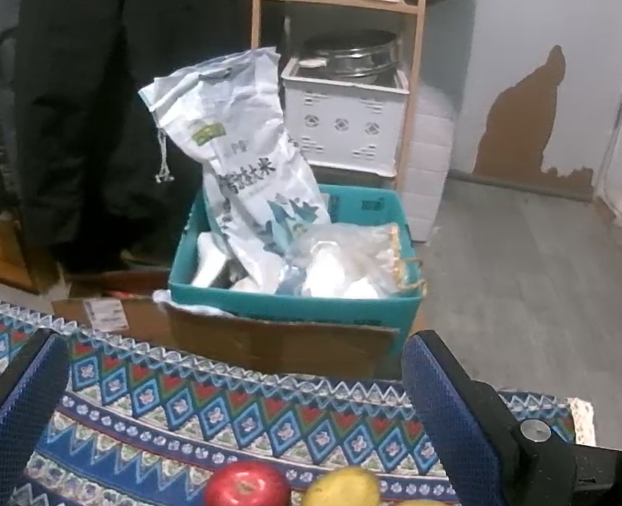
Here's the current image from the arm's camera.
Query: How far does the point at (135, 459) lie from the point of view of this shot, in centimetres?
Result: The camera is 37.3 cm from the point at (135, 459).
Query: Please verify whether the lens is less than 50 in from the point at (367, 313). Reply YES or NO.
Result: YES.
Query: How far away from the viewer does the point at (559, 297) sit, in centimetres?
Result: The depth is 117.8 cm.
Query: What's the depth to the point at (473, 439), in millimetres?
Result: That's 80 mm.
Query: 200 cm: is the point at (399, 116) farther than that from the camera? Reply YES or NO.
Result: NO.
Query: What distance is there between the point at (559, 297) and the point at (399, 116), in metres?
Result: It comes to 0.805 m.
